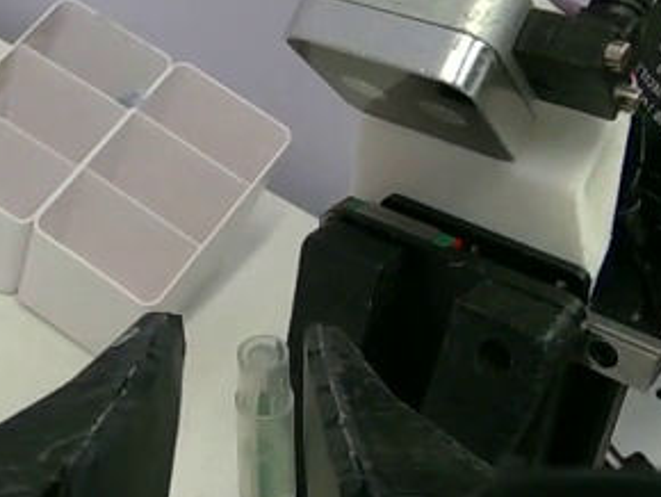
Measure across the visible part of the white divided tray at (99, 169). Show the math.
Actual size: about 18.9 cm
Edge pixels: (15, 290), (166, 57)
Size in the image = sqrt((166 - 15)^2 + (290 - 57)^2) = 278 px
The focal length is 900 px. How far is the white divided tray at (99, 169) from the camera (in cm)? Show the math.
Depth = focal length * actual size / size in the image = 900 * 18.9 / 278 = 61.2 cm
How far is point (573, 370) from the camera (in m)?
0.188
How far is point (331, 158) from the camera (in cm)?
78.6
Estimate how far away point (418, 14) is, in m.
0.157
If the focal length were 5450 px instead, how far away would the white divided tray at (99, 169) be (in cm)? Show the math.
Depth = focal length * actual size / size in the image = 5450 * 18.9 / 278 = 370.5 cm
